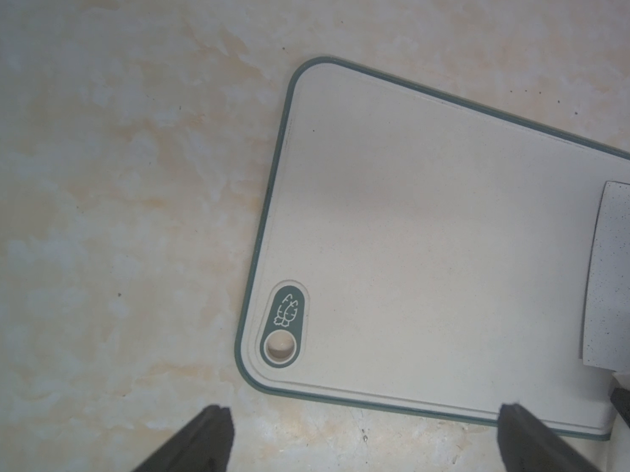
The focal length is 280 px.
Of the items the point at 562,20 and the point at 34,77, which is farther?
the point at 562,20

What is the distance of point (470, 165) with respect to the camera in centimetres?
26.3

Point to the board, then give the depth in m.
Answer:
[422,246], 0.257 m

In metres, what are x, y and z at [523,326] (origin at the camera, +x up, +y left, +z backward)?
(-0.084, -0.206, -0.256)

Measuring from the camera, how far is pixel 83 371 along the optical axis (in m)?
0.244

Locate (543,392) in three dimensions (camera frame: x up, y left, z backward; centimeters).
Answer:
(-14.6, -22.6, -25.3)

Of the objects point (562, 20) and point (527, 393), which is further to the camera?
point (562, 20)

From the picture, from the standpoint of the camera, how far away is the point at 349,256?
0.832ft

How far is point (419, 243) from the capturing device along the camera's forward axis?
25.6cm

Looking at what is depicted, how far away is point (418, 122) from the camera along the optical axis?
0.263 metres

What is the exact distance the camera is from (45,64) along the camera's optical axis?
256 millimetres

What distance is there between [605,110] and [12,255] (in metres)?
0.562

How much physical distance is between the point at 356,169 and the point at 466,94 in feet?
0.445

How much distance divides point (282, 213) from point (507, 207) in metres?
0.219

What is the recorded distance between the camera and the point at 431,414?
248 mm

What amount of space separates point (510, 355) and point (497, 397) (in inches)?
1.57

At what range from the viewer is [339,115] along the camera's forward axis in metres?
0.261
